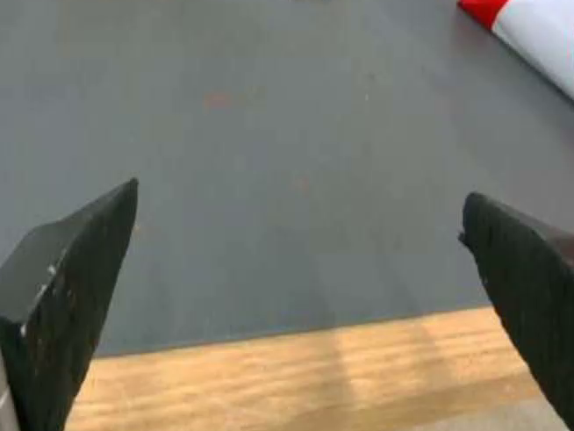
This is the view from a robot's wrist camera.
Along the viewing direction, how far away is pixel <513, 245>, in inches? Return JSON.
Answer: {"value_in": 4.4}
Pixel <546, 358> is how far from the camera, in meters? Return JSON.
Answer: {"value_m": 0.100}
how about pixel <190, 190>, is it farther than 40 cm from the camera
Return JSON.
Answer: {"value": false}
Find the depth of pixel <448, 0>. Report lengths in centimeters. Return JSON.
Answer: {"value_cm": 49.0}
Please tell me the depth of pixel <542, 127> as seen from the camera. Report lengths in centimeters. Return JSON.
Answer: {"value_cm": 32.8}
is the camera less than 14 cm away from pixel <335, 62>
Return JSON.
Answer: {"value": false}
